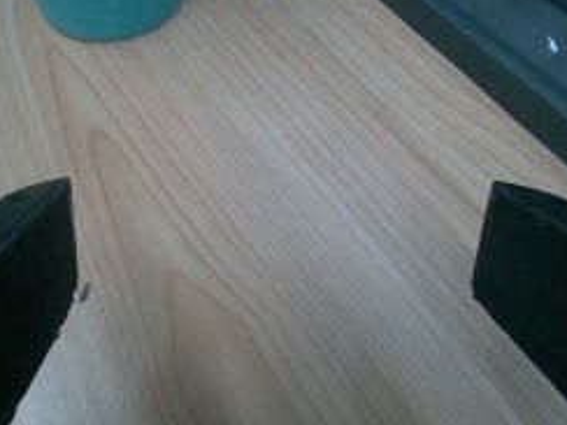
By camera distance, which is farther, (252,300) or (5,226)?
(252,300)

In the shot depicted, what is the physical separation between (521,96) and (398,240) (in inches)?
2.66

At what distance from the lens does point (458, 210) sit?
157 mm

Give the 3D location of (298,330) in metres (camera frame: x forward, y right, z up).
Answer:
(0.134, 0.003, -0.031)

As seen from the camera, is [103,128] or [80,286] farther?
[103,128]

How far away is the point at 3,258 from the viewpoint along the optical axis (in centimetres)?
6.3

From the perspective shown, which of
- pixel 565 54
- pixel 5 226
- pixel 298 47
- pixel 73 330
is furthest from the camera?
pixel 298 47

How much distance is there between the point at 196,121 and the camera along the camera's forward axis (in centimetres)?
16.7

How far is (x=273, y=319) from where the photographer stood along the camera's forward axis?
13.5cm

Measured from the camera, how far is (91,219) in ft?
0.476

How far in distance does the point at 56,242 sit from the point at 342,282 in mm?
83

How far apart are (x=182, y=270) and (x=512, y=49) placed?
12.8cm

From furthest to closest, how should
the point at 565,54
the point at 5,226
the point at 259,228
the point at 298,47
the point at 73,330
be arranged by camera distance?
the point at 298,47 > the point at 565,54 > the point at 259,228 > the point at 73,330 > the point at 5,226

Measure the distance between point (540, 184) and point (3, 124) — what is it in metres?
0.175

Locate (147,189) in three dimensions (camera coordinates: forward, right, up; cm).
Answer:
(15.2, -4.2, 0.7)

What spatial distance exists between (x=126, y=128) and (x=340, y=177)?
7.2 cm

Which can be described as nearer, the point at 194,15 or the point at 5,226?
the point at 5,226

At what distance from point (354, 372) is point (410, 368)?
0.014 m

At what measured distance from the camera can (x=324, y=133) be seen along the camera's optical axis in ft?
0.555

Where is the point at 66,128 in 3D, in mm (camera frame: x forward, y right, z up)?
(161, -73, 28)

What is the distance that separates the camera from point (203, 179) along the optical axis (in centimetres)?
15.5

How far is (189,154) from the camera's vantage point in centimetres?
16.0

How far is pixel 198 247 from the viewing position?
143 mm
